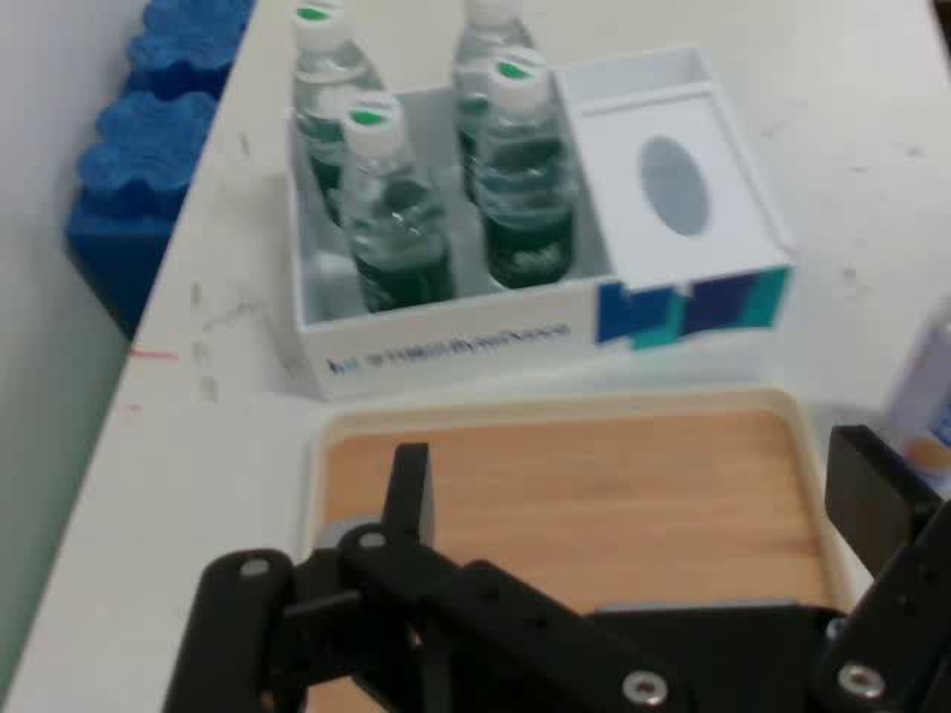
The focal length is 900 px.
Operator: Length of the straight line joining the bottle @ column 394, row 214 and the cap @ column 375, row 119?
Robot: 2.2 in
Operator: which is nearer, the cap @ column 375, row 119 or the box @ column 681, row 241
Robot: the cap
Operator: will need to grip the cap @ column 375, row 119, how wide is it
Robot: 1.2 in
